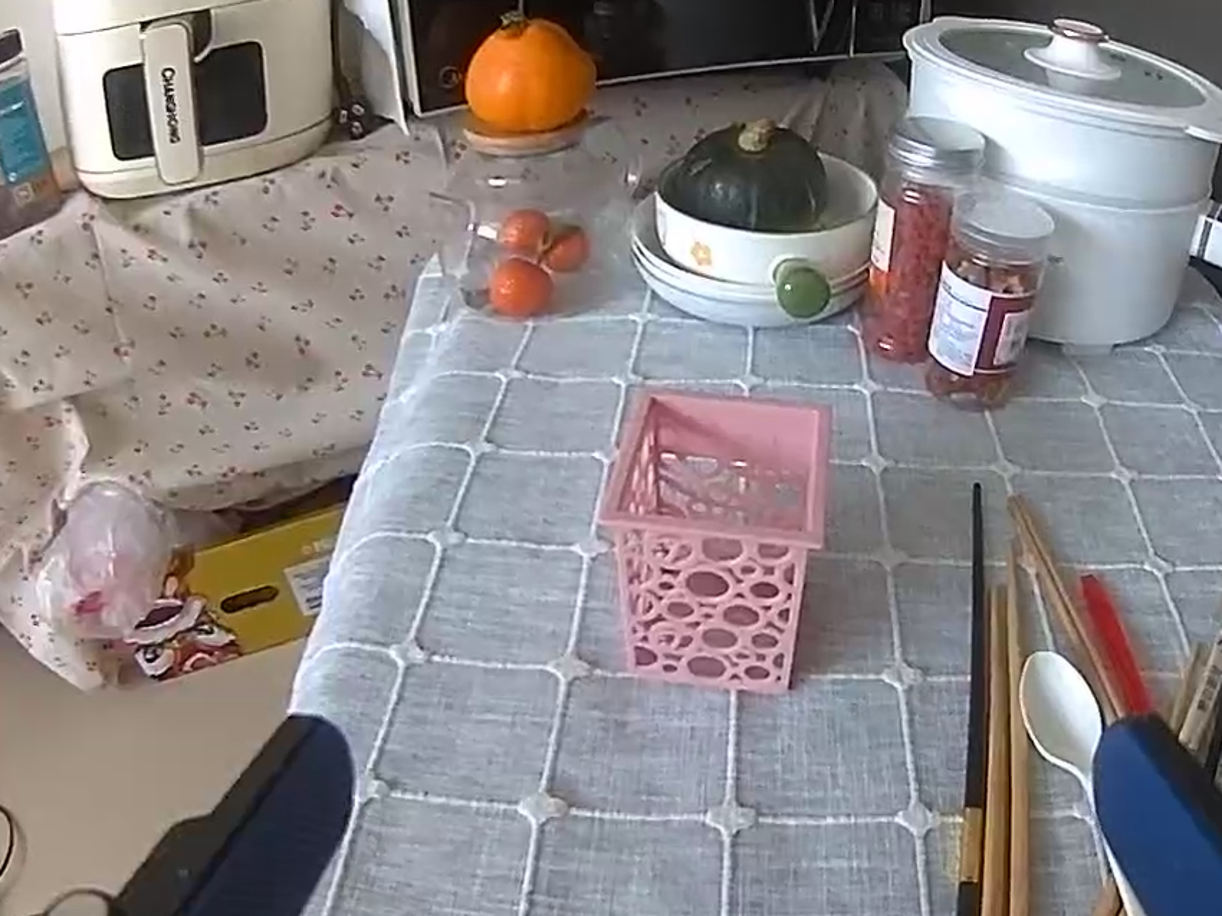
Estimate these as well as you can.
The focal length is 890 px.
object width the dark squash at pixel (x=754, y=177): 10.6 cm
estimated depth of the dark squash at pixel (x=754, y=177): 53.4 cm
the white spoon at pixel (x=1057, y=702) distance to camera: 35.1 cm
